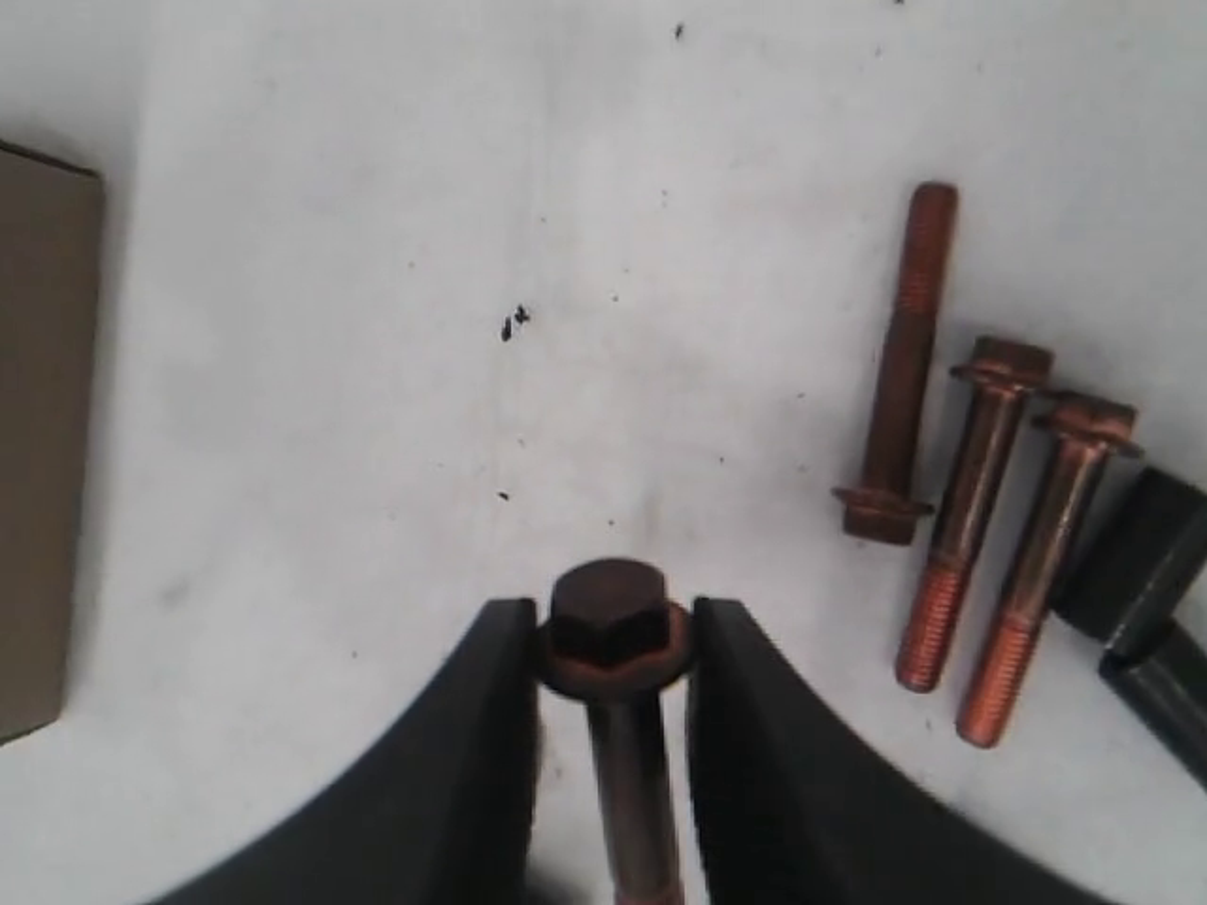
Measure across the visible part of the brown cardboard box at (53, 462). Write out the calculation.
True size ≈ 14.8 cm
Edge pixels: (53, 159), (53, 721)
Apparent size = 721 - 159 = 562 px
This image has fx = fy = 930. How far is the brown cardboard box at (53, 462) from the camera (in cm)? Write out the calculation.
Depth = focal length * true size / apparent size = 930 * 14.8 / 562 = 24.5 cm
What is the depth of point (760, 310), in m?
0.217
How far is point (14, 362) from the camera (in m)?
0.225
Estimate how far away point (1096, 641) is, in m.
0.187
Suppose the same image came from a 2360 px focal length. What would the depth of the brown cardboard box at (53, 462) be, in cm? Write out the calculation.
Depth = focal length * true size / apparent size = 2360 * 14.8 / 562 = 62.1 cm
